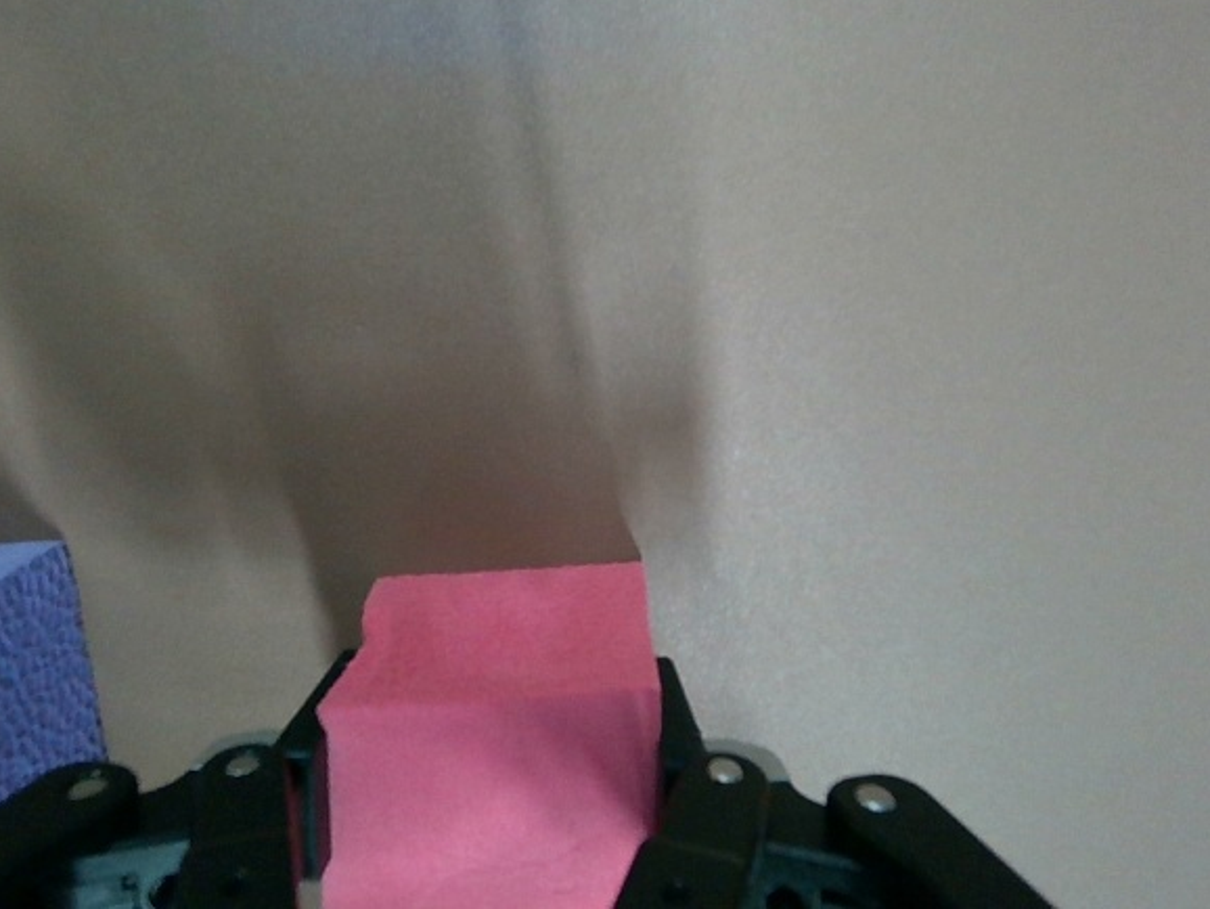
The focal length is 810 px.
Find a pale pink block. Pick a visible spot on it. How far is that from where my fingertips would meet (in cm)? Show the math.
Where the fingertips would meet: pixel (506, 722), depth ≈ 16.4 cm
Pale pink block: pixel (493, 719), depth ≈ 13.0 cm
Ahead = object depth - fingertip depth = 13.0 - 16.4 = -3.4 cm
Right of the fingertips ≈ 0.0 cm
Down from the fingertips ≈ -1.4 cm
Straight-line distance = √(ahead² + right² + down²) = √((-3.4)² + 0.0² + (-1.4)²) = 3.7 cm
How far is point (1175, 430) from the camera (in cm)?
17.4
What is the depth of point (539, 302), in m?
0.166
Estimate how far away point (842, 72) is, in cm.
15.7
